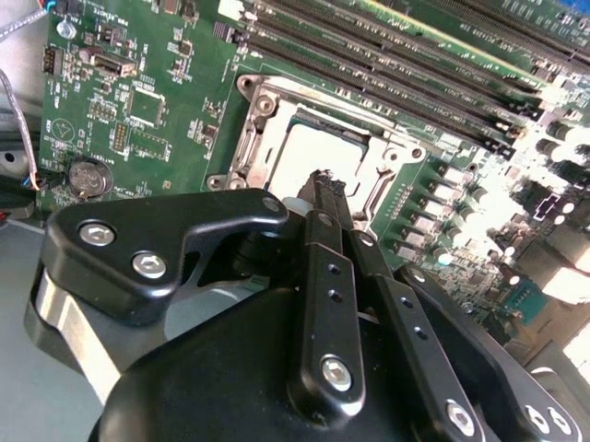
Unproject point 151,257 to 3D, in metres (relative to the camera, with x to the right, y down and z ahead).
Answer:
(-0.029, 0.008, 0.074)

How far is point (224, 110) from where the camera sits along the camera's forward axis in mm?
186

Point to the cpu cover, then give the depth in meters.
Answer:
[391,159], 0.187 meters

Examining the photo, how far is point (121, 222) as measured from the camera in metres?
0.078

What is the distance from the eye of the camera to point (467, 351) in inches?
3.81

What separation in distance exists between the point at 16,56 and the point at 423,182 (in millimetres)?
228

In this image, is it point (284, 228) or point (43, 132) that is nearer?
point (284, 228)

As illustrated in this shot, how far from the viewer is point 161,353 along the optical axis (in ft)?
0.201

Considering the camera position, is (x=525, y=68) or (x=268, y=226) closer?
(x=268, y=226)

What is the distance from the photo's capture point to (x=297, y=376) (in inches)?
2.47

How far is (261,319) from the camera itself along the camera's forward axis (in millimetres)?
77

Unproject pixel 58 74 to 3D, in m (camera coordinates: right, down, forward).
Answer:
(-0.117, -0.072, 0.179)

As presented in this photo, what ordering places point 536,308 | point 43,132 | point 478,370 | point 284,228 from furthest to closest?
point 536,308 → point 43,132 → point 284,228 → point 478,370

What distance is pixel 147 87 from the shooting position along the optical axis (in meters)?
0.182

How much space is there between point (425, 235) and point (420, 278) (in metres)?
0.102

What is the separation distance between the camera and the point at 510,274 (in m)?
0.213

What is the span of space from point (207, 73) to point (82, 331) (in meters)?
0.144

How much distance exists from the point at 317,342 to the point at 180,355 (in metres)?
0.024
